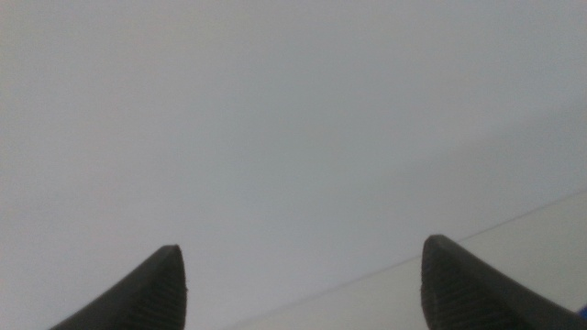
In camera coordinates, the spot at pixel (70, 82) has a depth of 487 mm.
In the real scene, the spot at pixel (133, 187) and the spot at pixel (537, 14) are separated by 624 mm, point to point.
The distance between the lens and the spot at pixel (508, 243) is 666 mm.
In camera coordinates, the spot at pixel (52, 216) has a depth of 538 mm.
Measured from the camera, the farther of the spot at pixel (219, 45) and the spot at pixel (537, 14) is the spot at pixel (537, 14).
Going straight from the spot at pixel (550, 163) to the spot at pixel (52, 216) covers 748 mm.
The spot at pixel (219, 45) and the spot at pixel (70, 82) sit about 179 mm from each other.
